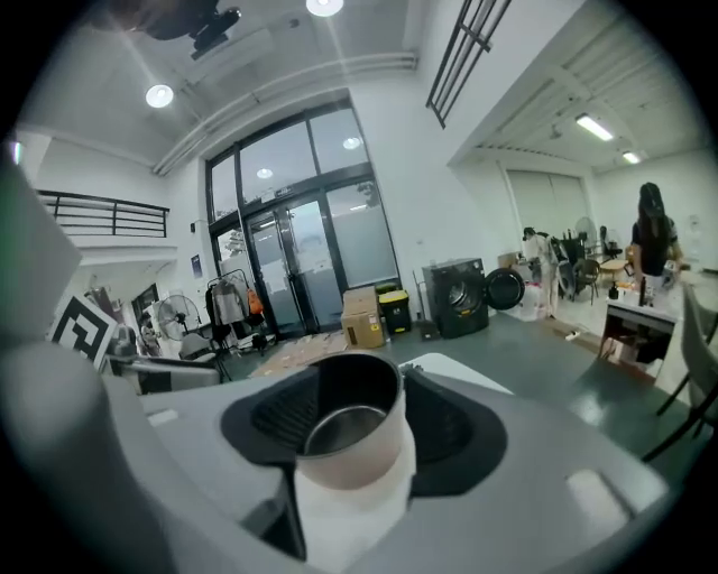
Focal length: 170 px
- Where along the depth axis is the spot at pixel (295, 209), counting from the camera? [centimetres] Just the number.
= 269.1
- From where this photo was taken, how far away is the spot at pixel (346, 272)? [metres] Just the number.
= 2.844
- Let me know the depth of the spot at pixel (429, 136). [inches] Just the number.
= 82.9
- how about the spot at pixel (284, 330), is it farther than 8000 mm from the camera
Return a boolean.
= False
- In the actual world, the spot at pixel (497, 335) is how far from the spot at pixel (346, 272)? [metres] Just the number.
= 2.322
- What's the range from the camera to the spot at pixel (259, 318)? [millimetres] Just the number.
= 2634
